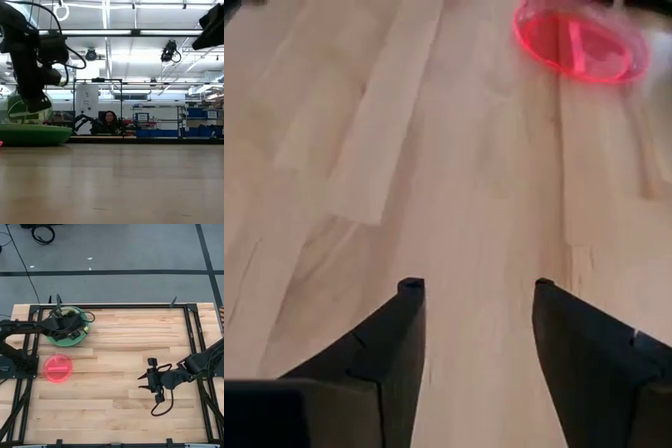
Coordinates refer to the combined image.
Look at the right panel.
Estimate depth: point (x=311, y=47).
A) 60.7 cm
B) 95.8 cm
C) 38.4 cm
C)
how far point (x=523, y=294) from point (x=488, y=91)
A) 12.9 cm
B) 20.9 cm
B)
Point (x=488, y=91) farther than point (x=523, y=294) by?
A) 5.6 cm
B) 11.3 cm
B)
